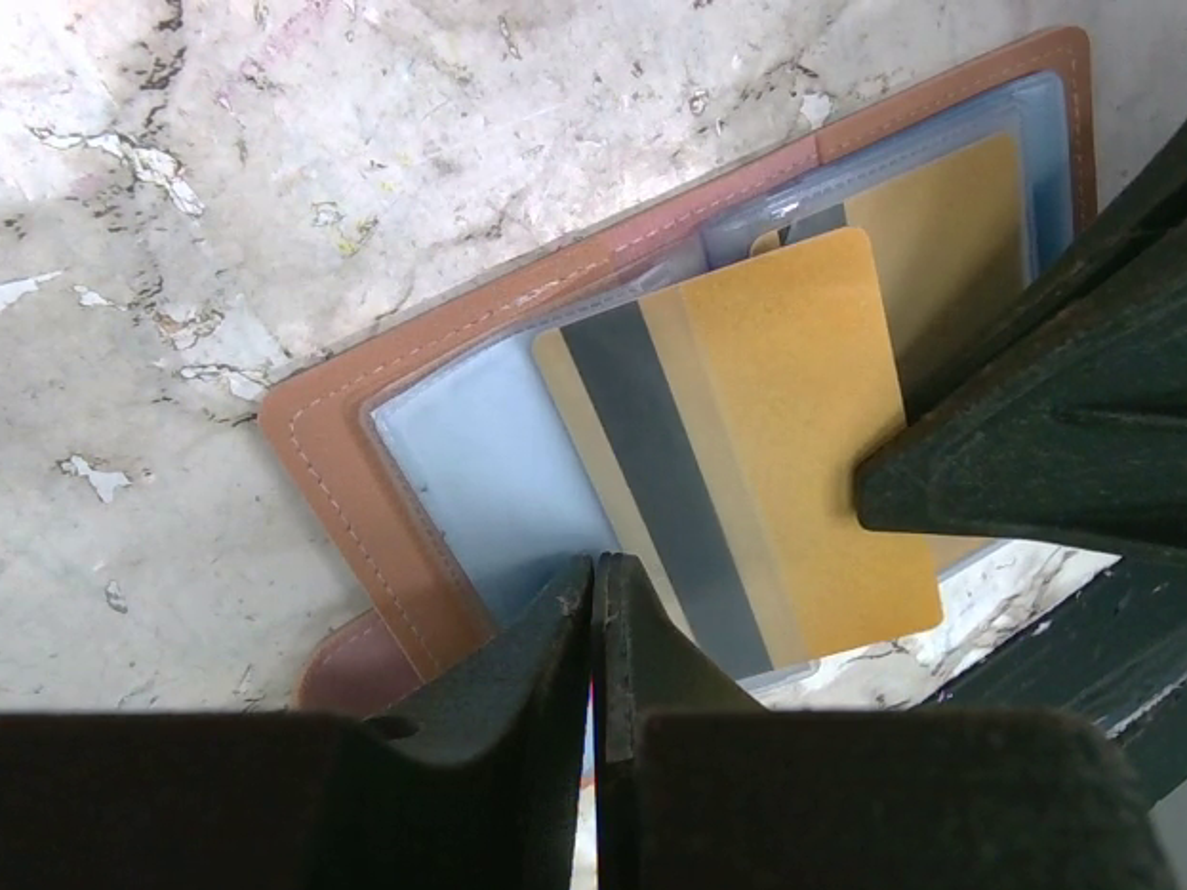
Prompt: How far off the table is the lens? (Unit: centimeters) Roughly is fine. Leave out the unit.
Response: 13

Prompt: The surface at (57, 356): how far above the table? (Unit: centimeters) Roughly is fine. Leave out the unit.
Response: 0

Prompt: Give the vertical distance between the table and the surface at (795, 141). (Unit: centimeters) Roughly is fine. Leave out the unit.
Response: 0

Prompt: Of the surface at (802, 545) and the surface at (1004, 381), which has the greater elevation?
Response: surface at (1004, 381)

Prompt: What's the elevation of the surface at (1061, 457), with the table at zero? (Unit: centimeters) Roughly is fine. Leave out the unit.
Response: 5

